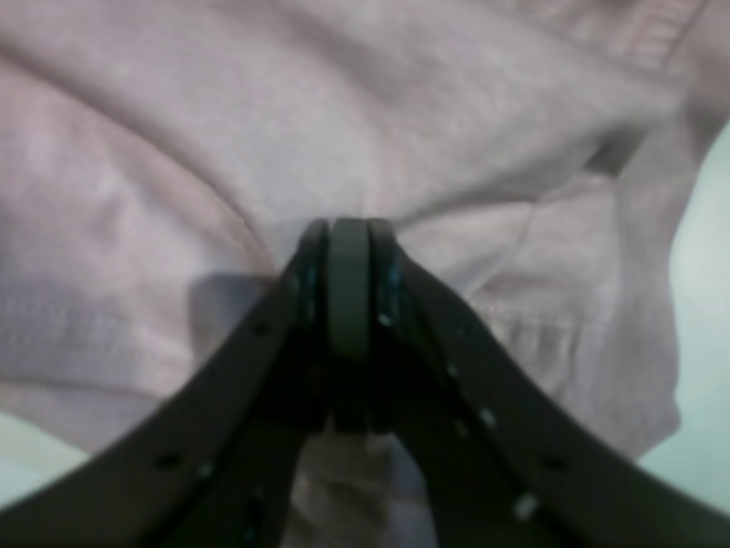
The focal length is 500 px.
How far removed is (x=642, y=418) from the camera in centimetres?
12.4

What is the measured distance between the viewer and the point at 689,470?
136mm

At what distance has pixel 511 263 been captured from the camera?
0.388 feet

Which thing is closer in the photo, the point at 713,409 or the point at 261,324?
the point at 261,324

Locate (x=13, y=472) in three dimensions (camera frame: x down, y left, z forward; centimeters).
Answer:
(4.8, 8.5, 12.3)

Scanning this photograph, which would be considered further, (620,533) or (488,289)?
(488,289)

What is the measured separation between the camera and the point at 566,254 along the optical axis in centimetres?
11.7

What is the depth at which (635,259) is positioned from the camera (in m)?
0.120

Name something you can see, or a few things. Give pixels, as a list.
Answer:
- fabric (80, 139)

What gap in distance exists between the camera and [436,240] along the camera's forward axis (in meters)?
0.117

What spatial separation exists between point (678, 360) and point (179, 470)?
124 mm

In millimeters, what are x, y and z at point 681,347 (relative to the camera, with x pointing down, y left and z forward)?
(20, -86, 131)

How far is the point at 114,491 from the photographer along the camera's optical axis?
5.3cm

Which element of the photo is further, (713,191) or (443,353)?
(713,191)

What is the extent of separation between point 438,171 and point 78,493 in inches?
3.56

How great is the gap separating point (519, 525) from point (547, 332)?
0.071 meters

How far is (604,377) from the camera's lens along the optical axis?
0.122 metres
